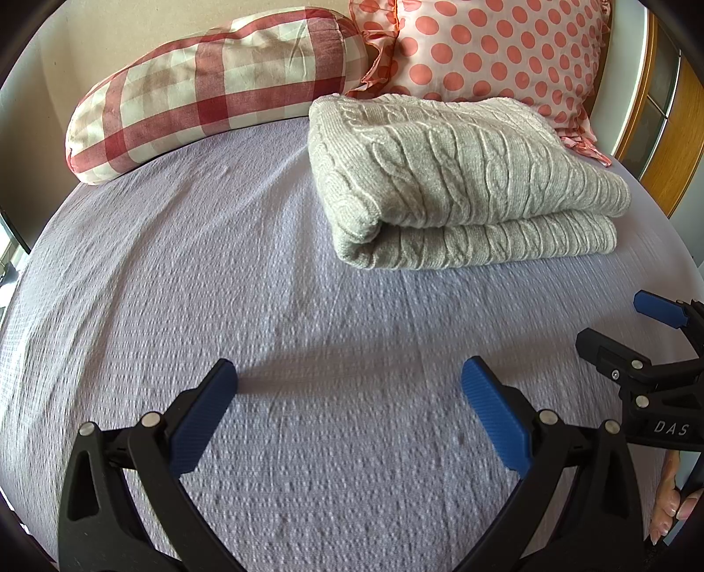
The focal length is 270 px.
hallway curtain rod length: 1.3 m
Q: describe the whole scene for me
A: A folded cable-knit item sits toward the back of a bed-like surface covered in a greyish-lavender textured cloth. Behind it are a red and cream plaid cushion and a pillow with coral dots. Black gripper fingers with blue pads are in the foreground, and part of a hand shows at the lower right.
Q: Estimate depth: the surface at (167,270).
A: 0.141 m
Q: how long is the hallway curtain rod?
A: The hallway curtain rod is 1.3 m long.
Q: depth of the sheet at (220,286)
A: 0.135 m
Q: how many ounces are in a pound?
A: There are 16 ounces in a pound.
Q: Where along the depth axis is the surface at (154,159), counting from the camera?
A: 0.237 m
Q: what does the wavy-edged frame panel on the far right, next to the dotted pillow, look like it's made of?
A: Wood, or something wood-look
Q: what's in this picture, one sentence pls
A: Grippers with blue pads are in front of a cloth-covered surface holding a folded knit item and two patterned cushions.
